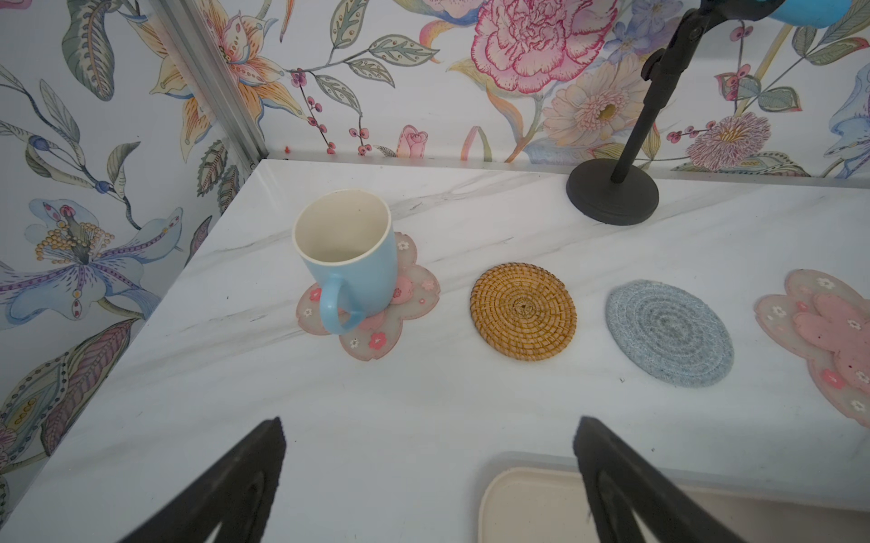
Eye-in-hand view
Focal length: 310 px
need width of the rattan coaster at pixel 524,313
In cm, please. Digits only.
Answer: 10.7
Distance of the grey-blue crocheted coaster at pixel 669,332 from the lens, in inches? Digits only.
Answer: 11.7
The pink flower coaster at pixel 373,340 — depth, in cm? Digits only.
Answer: 30.9
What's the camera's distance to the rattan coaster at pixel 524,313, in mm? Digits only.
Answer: 315
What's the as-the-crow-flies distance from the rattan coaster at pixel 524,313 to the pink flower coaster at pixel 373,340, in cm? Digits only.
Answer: 15.6
